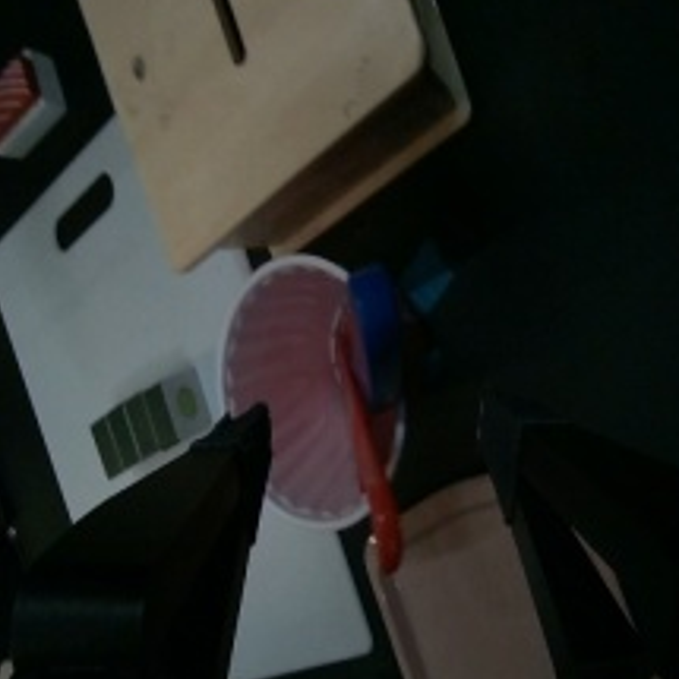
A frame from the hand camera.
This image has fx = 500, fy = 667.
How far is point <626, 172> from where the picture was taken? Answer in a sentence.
The depth of point <626, 172> is 26.5 centimetres.

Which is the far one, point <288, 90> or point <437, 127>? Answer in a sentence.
Measured from the camera, the farther of point <288, 90> and point <437, 127> is point <437, 127>.

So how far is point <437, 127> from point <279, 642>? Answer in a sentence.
The real-world distance between point <437, 127> and point <279, 642> is approximately 32.3 centimetres.

